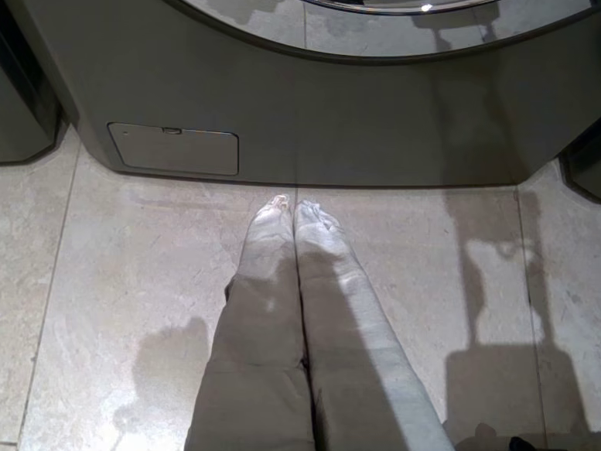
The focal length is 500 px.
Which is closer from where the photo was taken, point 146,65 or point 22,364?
point 146,65

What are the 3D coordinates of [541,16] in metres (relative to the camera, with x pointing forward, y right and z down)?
(0.455, 0.198, -0.173)

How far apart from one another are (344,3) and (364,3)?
0.64 inches

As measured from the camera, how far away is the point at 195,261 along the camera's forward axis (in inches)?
27.71

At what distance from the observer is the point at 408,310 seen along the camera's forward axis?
709mm

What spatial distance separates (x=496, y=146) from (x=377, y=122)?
170 millimetres

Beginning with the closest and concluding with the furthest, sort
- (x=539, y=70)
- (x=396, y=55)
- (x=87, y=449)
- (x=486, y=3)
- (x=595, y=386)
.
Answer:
(x=486, y=3), (x=396, y=55), (x=539, y=70), (x=87, y=449), (x=595, y=386)

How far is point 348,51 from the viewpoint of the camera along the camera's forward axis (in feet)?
1.556

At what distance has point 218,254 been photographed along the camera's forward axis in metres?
0.712

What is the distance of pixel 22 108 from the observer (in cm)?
62.5

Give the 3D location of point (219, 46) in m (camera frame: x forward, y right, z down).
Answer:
(0.475, -0.076, -0.166)

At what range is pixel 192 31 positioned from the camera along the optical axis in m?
0.458

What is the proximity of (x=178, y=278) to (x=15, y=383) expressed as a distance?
0.823 feet

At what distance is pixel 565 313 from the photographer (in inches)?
28.71

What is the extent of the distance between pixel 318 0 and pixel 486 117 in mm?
271

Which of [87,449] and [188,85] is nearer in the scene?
[188,85]

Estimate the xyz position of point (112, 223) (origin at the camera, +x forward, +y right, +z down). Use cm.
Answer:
(71.0, -26.9, -0.4)

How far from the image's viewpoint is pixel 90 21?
449 millimetres

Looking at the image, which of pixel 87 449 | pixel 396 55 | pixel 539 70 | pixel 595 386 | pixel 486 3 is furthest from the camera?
pixel 595 386

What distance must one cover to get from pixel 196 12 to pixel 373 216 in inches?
16.24

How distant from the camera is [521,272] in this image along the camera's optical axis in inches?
29.38

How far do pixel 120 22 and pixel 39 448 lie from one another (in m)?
0.509

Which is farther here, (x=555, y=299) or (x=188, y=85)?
(x=555, y=299)
